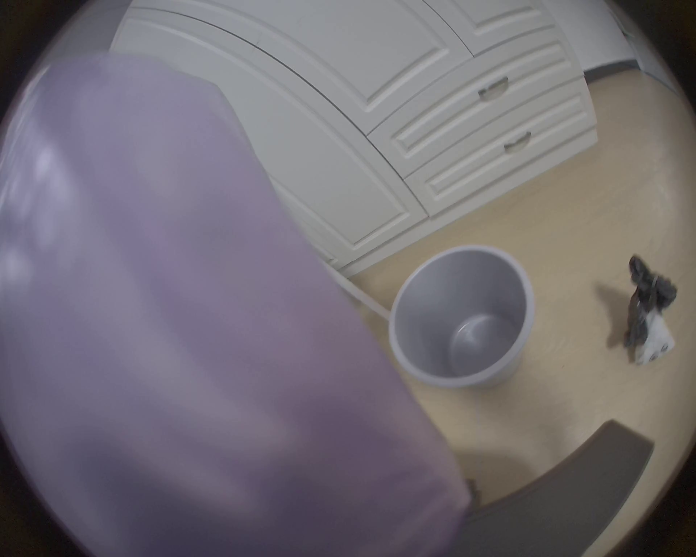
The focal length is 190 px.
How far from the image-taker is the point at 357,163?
0.55m

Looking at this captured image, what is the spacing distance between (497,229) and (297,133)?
702mm

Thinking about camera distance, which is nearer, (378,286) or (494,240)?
(494,240)

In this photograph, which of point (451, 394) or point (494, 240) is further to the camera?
point (494, 240)

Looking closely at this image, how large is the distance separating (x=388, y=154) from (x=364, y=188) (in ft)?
0.46

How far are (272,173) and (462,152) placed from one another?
0.64 m

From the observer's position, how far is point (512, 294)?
24.8cm

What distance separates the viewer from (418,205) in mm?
631

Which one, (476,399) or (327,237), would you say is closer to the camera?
(476,399)

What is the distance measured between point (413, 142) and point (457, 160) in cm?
15.3

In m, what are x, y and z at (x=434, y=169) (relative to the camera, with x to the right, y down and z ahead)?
(0.278, -0.351, 0.521)

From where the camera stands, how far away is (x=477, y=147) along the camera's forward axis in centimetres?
43.2

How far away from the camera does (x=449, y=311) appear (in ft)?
1.32

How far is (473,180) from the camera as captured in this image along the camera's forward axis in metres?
0.51

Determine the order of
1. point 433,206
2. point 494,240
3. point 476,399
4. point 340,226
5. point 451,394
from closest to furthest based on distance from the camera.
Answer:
point 476,399, point 451,394, point 494,240, point 433,206, point 340,226

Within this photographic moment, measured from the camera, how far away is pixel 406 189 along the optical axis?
23.33 inches

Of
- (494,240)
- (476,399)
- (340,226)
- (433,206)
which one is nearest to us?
(476,399)

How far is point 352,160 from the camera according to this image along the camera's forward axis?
21.33 inches

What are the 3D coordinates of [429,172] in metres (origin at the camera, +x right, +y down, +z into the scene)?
(0.263, -0.346, 0.530)

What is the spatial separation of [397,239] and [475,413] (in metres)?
0.66

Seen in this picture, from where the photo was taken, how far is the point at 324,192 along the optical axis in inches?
25.37

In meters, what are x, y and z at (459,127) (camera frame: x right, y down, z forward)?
(0.325, -0.438, 0.401)

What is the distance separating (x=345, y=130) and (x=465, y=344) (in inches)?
26.62
